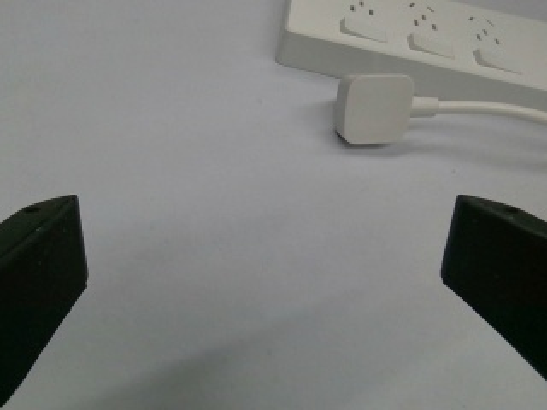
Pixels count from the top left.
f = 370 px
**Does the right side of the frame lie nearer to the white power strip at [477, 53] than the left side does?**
Yes

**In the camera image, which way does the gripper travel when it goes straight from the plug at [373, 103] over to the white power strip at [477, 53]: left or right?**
Right

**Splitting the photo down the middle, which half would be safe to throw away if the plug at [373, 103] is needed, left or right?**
Left

